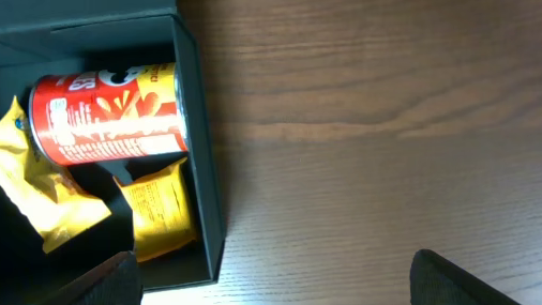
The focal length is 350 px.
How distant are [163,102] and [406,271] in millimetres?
271

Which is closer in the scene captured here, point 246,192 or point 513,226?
point 246,192

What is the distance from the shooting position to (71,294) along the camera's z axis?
0.069 meters

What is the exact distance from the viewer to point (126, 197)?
249mm

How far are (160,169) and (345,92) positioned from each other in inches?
6.88

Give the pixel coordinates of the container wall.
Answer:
(202,152)

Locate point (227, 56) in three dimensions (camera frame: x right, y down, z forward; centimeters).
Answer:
(-3.7, -8.3, 29.9)

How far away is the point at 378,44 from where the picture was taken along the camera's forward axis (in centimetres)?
30.8

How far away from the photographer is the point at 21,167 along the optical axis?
249 mm

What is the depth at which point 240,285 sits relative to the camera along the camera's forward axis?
12.64 inches

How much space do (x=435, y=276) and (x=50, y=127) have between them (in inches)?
8.73

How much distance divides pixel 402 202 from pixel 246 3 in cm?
22.8

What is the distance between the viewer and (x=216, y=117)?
11.95 inches

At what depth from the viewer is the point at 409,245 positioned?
1.084 feet

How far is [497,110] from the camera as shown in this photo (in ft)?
1.061

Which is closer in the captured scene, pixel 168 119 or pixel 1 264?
pixel 168 119

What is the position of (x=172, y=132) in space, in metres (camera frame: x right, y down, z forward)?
(-0.062, -0.013, 0.220)

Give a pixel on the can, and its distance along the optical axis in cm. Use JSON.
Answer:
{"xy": [106, 115], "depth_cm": 21.3}

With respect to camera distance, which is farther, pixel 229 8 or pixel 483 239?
pixel 483 239
